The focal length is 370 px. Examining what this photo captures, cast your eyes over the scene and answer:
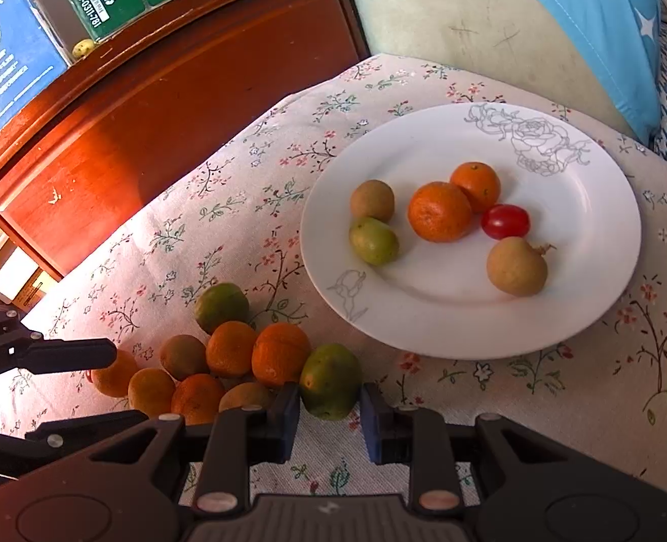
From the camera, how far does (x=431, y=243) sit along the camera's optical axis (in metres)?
0.202

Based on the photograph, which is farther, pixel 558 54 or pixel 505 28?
pixel 505 28

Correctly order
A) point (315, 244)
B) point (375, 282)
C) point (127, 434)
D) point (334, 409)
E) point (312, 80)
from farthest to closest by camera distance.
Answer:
point (312, 80), point (315, 244), point (375, 282), point (334, 409), point (127, 434)

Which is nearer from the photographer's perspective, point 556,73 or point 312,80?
point 556,73

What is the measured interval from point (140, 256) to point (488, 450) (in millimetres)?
314

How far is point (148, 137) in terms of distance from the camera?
32.9 centimetres

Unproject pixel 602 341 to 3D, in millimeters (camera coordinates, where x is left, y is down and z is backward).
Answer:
(-126, 30, -142)

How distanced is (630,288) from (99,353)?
0.287m

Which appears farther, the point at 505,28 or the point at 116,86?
the point at 116,86

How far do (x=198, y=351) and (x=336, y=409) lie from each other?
3.62 inches

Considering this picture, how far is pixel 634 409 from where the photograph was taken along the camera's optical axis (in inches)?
4.64

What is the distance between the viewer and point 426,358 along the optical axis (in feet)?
0.553

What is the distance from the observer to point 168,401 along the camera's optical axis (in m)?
0.178

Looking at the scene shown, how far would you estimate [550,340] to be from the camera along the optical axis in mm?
138

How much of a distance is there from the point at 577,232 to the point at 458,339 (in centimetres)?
9.5

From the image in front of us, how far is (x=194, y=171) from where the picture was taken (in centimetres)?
35.2

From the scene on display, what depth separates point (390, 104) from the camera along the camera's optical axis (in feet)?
1.028

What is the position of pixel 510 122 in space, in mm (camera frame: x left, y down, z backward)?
(-125, -108, -234)

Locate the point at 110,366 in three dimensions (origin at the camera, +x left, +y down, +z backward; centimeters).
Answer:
(13.7, 5.6, -19.7)

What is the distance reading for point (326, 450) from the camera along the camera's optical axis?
0.512ft

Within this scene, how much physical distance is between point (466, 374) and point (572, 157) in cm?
15.6

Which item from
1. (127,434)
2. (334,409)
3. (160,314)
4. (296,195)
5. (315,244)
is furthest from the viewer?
(296,195)

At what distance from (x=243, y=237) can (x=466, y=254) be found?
6.15 inches
